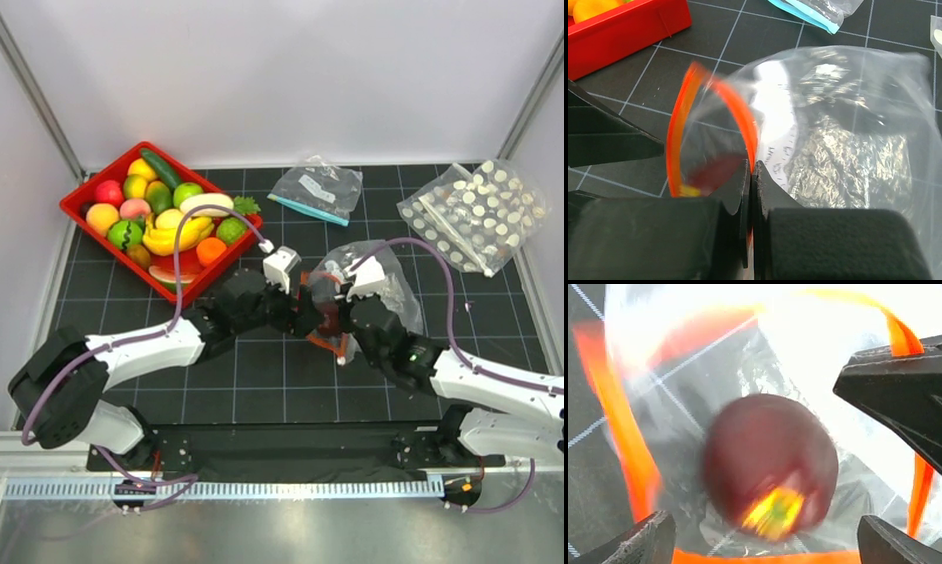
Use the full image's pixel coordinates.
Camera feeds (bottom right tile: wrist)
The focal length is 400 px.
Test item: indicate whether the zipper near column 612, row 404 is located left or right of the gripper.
left

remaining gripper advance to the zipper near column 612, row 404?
approx. 11 centimeters

